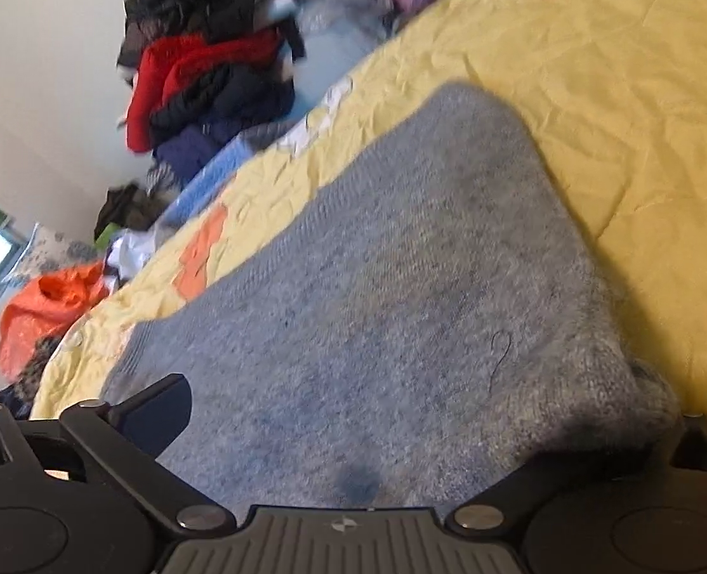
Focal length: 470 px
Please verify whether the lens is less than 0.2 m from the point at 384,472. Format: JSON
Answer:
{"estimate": true}
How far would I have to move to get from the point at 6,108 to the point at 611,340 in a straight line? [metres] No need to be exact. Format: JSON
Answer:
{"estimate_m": 3.1}
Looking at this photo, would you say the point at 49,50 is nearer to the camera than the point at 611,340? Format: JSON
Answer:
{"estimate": false}
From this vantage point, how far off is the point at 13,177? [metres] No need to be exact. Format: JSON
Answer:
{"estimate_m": 2.2}
